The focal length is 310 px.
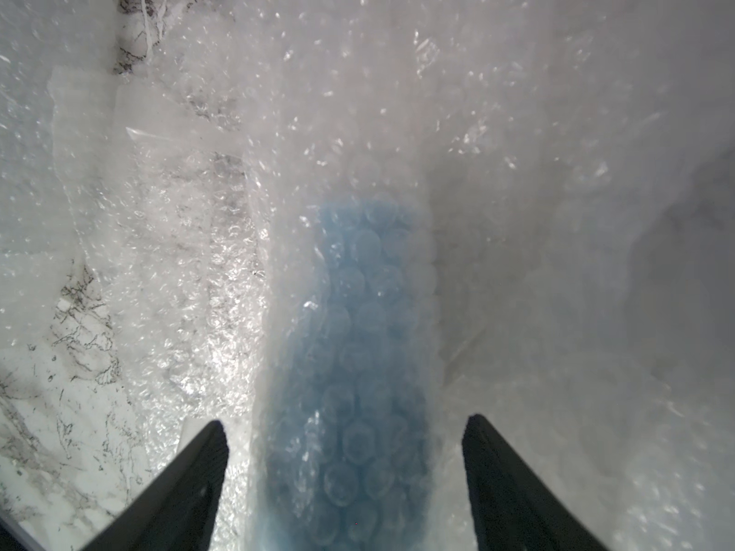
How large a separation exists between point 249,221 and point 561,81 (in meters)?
0.150

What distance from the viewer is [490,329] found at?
0.138m

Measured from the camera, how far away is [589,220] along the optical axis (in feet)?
0.419

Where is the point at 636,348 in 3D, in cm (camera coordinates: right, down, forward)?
(9.9, 2.5, 12.7)

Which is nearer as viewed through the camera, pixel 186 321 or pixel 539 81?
pixel 539 81

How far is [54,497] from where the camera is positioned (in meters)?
0.217

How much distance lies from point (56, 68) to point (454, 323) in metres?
0.221

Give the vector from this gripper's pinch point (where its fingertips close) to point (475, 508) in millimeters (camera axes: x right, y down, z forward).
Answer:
(41, 16, 1)

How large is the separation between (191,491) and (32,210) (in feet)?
0.558

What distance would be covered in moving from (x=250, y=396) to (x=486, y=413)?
0.120m

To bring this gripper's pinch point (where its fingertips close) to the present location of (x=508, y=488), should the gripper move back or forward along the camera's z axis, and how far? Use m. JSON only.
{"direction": "back", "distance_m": 0.019}

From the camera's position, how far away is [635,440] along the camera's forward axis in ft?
0.424

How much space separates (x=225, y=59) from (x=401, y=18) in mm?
97

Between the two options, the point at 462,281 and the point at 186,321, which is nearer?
the point at 462,281

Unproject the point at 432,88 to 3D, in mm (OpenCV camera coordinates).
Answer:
(27, -76, 136)

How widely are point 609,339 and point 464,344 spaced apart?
5.2cm

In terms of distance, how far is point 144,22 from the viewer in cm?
17.3

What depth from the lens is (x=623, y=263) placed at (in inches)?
4.98

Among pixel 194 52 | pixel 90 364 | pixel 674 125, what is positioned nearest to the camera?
pixel 674 125

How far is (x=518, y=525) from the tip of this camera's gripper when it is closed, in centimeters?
4.8

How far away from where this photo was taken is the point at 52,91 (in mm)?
134

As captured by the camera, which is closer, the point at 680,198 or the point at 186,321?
the point at 680,198

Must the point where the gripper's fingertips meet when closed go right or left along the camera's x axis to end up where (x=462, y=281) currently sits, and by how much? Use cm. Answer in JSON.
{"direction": "right", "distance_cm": 5.0}

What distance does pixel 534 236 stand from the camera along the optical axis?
13.2cm

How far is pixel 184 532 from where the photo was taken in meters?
0.075

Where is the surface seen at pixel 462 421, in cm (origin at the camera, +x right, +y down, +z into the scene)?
(4.1, 6.0, 14.3)

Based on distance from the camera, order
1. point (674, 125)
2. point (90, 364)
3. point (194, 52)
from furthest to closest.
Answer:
point (90, 364)
point (194, 52)
point (674, 125)
